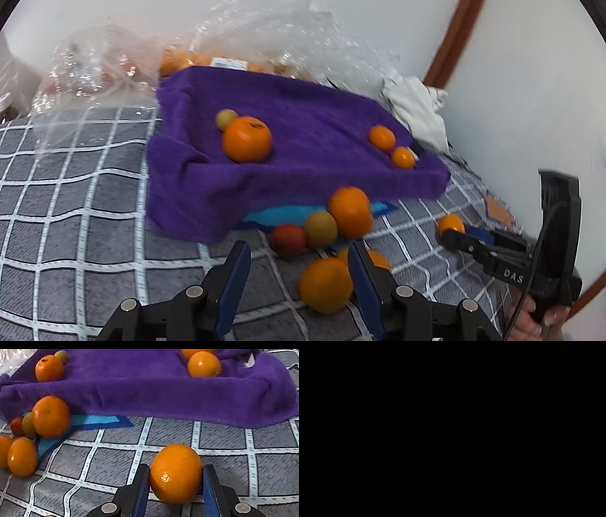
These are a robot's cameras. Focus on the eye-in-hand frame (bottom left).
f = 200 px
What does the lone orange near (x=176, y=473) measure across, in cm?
about 2.9 cm
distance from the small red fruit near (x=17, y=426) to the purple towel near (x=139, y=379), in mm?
about 154 mm
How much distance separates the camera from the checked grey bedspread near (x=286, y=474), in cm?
about 12.2 cm
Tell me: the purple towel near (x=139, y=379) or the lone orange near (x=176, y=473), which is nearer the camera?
the lone orange
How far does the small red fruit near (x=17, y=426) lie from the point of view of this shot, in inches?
about 6.9 in
